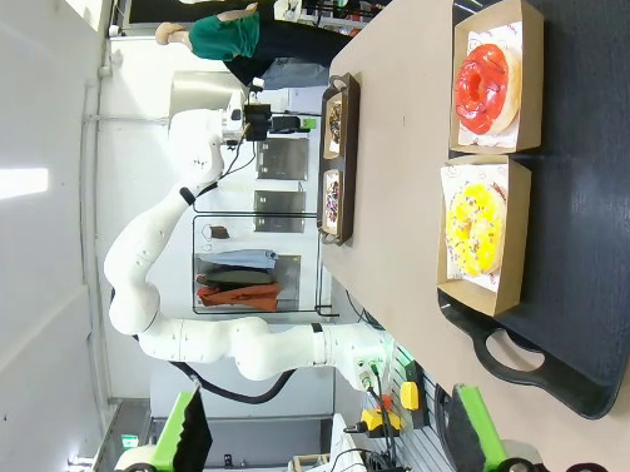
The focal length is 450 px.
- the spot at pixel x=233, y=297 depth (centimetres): 429
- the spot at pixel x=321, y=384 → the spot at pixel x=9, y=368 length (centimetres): 324
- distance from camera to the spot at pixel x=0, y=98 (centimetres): 213
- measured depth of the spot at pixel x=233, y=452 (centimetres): 456
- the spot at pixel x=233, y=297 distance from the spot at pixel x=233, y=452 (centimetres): 181
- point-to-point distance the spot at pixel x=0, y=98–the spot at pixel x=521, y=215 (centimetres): 279
